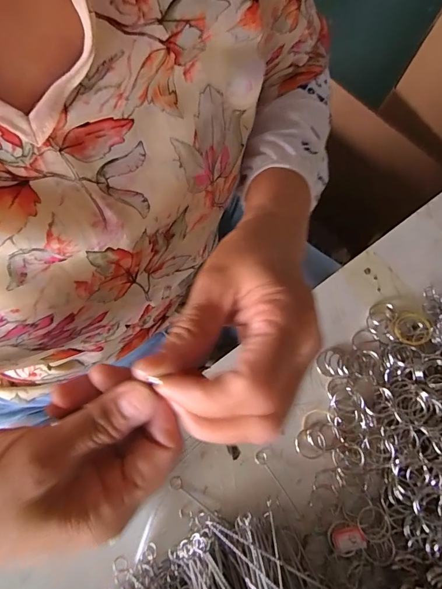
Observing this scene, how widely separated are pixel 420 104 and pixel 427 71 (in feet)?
0.182

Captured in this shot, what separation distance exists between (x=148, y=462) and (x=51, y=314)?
9.0cm

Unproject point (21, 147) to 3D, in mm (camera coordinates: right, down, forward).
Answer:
(-80, -59, 148)

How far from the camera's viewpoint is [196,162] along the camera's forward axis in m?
0.208

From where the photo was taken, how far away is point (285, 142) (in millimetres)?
249

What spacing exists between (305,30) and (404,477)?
354 millimetres

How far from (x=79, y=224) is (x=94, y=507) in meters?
0.123

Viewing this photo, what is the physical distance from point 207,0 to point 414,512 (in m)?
0.358

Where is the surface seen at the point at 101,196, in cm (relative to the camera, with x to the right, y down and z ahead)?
(-5.8, -4.8, 18.0)

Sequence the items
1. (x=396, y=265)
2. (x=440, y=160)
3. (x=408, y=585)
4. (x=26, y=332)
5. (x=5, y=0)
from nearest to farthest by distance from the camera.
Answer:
(x=5, y=0) < (x=26, y=332) < (x=408, y=585) < (x=396, y=265) < (x=440, y=160)

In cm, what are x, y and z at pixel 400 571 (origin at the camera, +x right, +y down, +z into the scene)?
(13.9, 21.5, 28.5)

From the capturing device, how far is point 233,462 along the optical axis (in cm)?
31.3

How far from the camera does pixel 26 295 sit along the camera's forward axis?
7.05 inches

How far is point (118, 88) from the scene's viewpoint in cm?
15.6

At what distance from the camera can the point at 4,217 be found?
0.151m

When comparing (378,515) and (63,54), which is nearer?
(63,54)

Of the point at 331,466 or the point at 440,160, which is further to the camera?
the point at 440,160

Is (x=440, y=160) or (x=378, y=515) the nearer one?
(x=378, y=515)

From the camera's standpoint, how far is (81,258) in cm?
18.7

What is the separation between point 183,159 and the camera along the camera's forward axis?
0.199 m

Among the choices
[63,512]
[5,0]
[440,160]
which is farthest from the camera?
[440,160]

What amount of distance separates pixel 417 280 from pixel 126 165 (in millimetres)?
298

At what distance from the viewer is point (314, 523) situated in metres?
0.300
